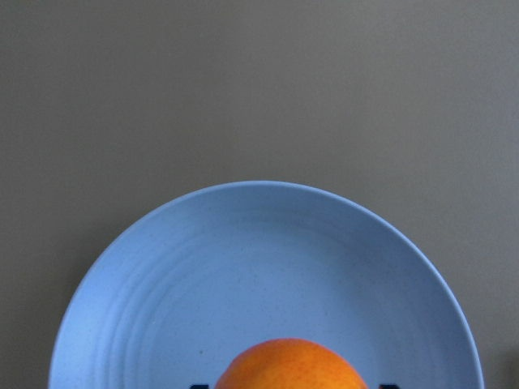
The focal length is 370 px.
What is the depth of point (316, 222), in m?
0.214
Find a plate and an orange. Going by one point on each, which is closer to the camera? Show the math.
Plate: at (238, 265), depth ≈ 22.5 cm
Orange: at (276, 364), depth ≈ 14.9 cm
Compare the depths: 14.9 < 22.5
Closer to the camera: orange
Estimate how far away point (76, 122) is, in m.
0.248
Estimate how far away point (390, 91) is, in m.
0.237
